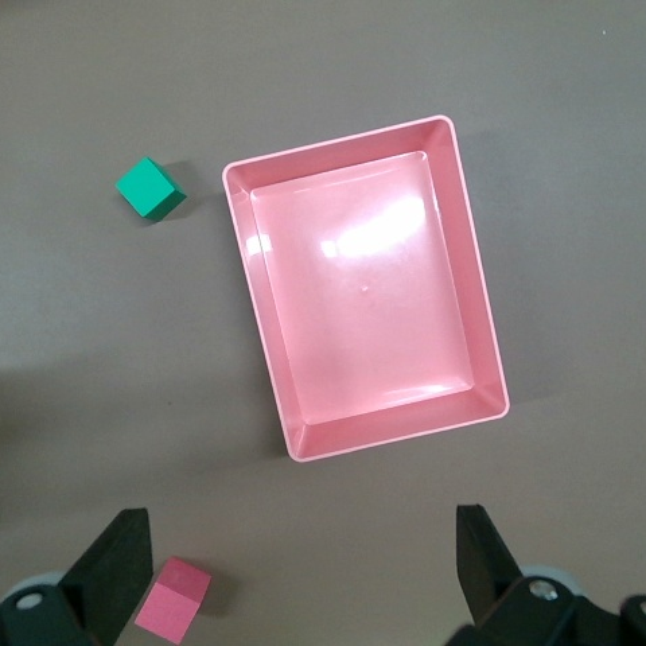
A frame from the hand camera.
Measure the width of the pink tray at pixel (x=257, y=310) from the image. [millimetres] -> 244 mm
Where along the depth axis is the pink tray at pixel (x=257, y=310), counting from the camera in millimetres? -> 547 mm
